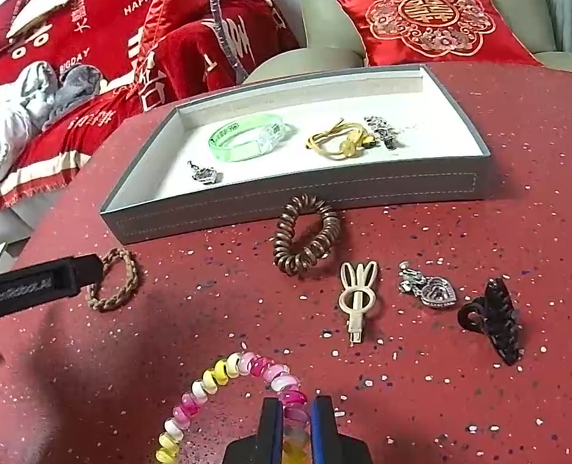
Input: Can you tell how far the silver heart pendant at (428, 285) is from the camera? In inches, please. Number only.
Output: 7.4
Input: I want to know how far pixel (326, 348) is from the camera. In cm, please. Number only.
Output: 18.2
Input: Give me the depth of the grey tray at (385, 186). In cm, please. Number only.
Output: 24.1
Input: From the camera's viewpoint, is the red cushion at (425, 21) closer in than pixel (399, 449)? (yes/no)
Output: No
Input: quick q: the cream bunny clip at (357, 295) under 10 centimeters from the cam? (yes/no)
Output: No
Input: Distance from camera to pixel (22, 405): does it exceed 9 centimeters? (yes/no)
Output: Yes
